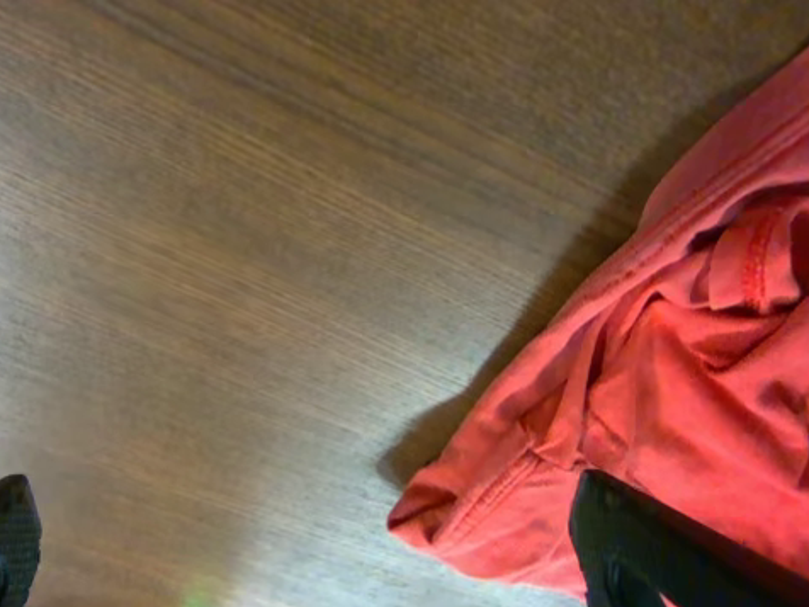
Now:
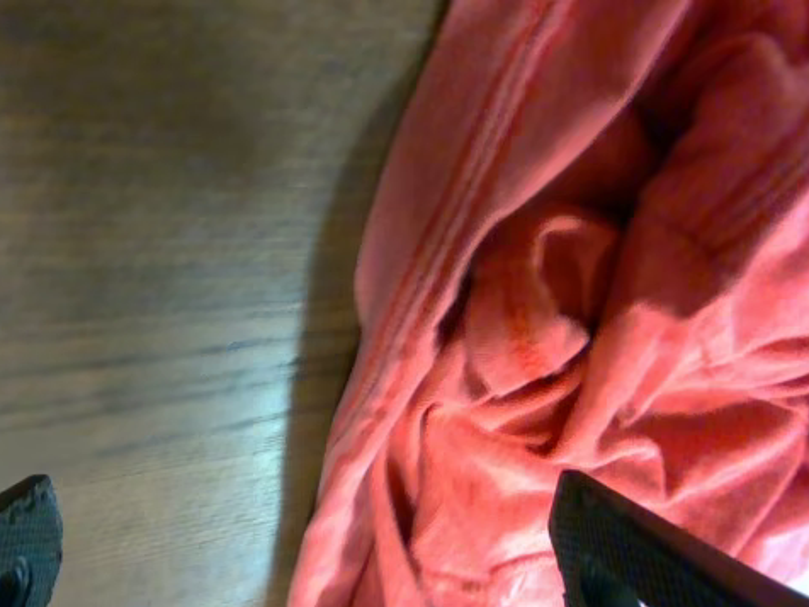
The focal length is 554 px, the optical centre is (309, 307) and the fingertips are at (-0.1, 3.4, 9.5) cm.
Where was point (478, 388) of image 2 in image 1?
[699, 296]
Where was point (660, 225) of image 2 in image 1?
out of view
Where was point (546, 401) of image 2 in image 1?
[744, 327]
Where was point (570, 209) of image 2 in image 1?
out of view
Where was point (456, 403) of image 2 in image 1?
[678, 299]
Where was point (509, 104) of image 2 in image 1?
out of view
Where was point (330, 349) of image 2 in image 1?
[611, 232]
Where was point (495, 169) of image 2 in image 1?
[793, 147]
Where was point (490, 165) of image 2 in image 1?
[790, 145]
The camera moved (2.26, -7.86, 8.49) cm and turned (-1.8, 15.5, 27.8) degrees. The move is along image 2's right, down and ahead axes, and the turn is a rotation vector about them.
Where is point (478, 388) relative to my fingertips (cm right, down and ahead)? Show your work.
Same point in image 1: (699, 296)
Lens distortion: small
Corrected for the turn = (699, 296) rotated by (1.8, -15.5, -27.8) degrees = (467, 156)
Disparity in y = 156 - 388 = -232 px
Pixels from centre = 156 - 307 = -151 px
Depth = (focal length * move down - pixels from centre * move ahead) / disparity = (554 * (-7.86) - (-151) * 8.49) / (-232) = (-4354.44 - (-1281.99)) / (-232) = -3072.45 / (-232) = 13.2 cm
Right of the camera = (x - centre x) * depth / focal length = (478 - 309) * 13.2 / 554 = 4.0 cm
Down from the camera = (y - centre y) * depth / focal length = (388 - 307) * 13.2 / 554 = 1.9 cm
From the fingertips = (right, down, depth) - fingertips = (4.0, 1.9, 13.2) - (-0.1, 3.4, 9.5) = (4.1, -1.5, 3.7) cm
Would the fingertips close on that exact spot? no
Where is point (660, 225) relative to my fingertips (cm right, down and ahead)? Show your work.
Same point in image 1: out of view, so can't triangulate
Estimated depth: about 12.2 cm
Right of the camera = (x - centre x) * depth / focal length = (660 - 309) * 12.2 / 554 = 7.7 cm
Down from the camera = (y - centre y) * depth / focal length = (225 - 307) * 12.2 / 554 = -1.8 cm
From the fingertips = (right, down, depth) - fingertips = (7.7, -1.8, 12.2) - (-0.1, 3.4, 9.5) = (7.8, -5.2, 2.7) cm
Would the fingertips close on that exact spot? no
